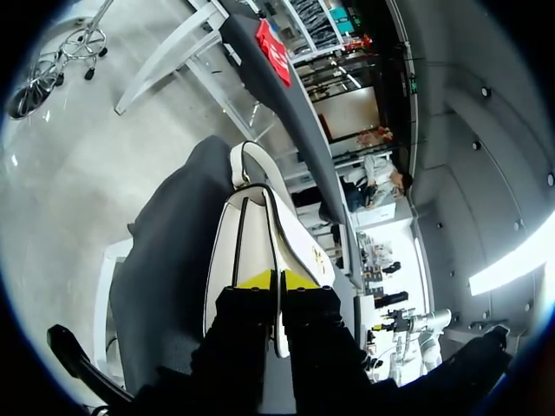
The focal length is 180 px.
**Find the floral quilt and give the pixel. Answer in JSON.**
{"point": null}

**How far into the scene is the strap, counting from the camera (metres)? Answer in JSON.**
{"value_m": 0.19}

